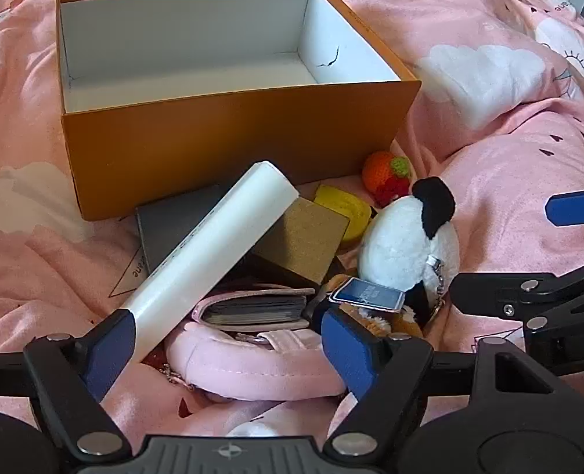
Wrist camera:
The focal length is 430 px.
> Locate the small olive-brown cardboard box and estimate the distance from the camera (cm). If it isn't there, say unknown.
(307, 238), 31.3 centimetres
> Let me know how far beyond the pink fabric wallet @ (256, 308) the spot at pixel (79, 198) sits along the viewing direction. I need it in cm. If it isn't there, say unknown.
roughly 4.4 centimetres
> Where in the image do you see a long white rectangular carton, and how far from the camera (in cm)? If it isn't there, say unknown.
(209, 250), 26.3 centimetres
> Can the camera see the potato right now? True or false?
false
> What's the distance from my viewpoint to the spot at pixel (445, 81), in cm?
roughly 41.2 centimetres
